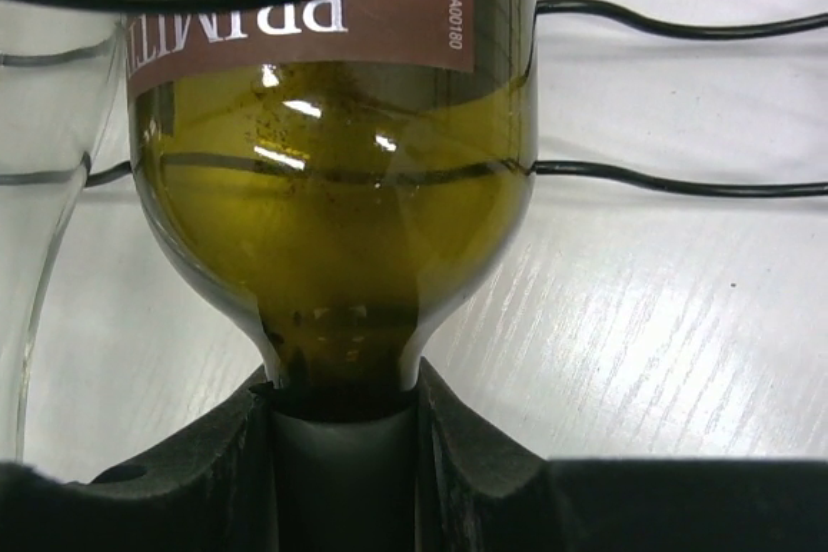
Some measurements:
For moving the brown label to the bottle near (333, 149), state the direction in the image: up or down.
down

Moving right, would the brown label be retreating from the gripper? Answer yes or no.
Yes

